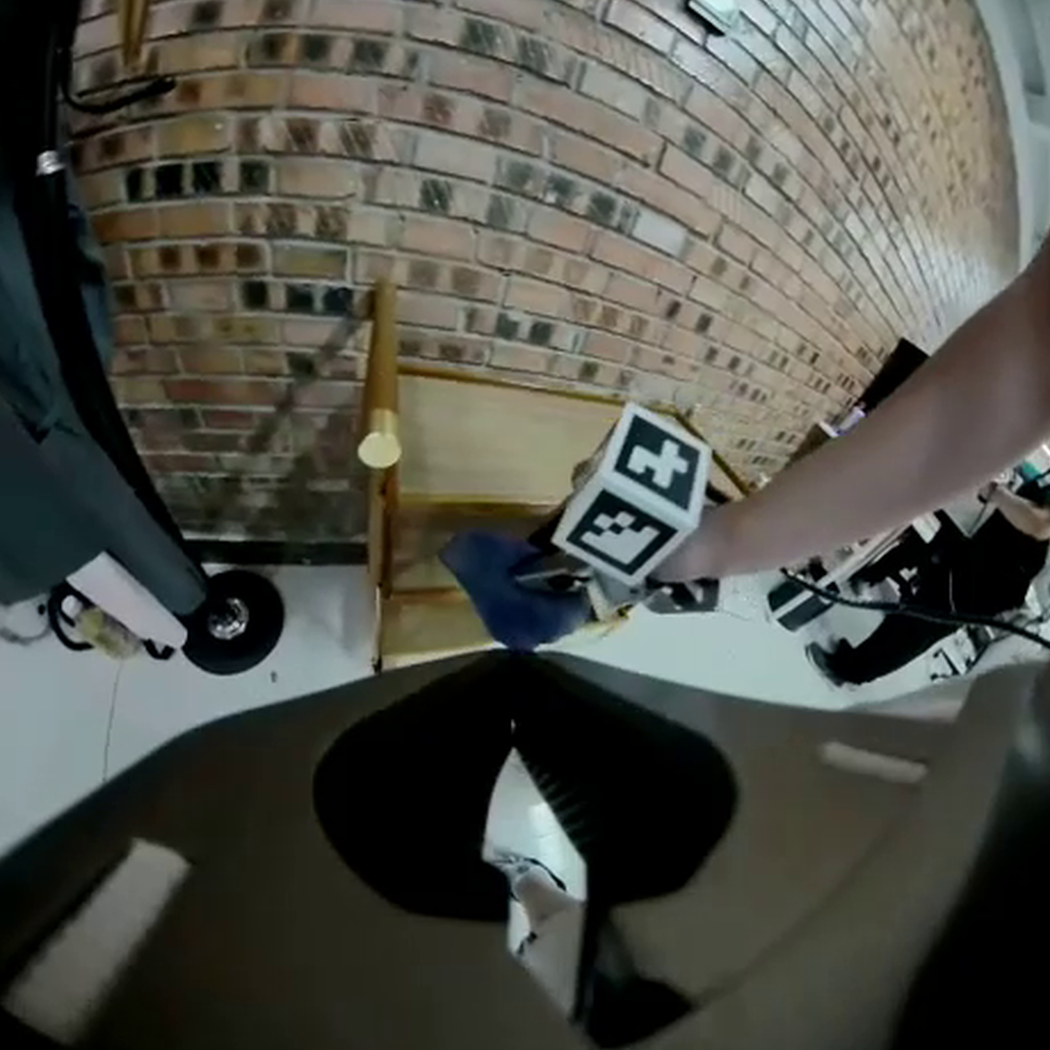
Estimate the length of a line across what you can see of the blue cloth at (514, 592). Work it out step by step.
Real span ≈ 13.4 cm
Edges: (456, 534), (558, 635)
Span in the image = sqrt((558 - 456)^2 + (635 - 534)^2) = 144 px
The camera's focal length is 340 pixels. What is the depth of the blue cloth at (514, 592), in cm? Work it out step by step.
Depth = focal length * real span / span in the image = 340 * 13.4 / 144 = 31.6 cm
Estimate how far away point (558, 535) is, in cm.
21.2
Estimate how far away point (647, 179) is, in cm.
42.0
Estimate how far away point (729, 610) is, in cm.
120.4
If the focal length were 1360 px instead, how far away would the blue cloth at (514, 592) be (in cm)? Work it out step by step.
Depth = focal length * real span / span in the image = 1360 * 13.4 / 144 = 126.6 cm
